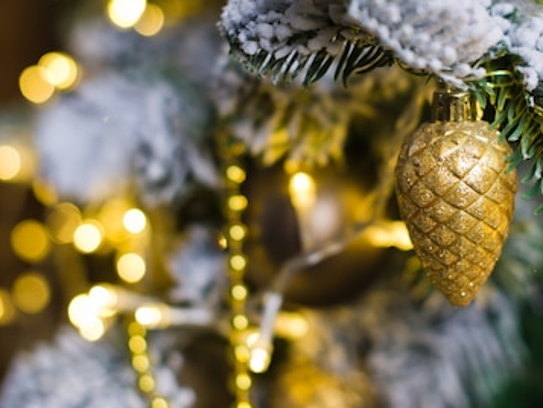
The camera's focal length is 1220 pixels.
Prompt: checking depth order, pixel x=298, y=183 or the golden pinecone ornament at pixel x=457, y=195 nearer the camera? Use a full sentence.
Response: Between the golden pinecone ornament at pixel x=457, y=195 and pixel x=298, y=183, the nearer to the camera turns out to be the golden pinecone ornament at pixel x=457, y=195.

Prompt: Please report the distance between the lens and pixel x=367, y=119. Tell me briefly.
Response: The distance between the lens and pixel x=367, y=119 is 51.6 cm.

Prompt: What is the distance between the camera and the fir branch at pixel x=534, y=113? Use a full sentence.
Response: The distance from the camera to the fir branch at pixel x=534, y=113 is 40.4 cm.

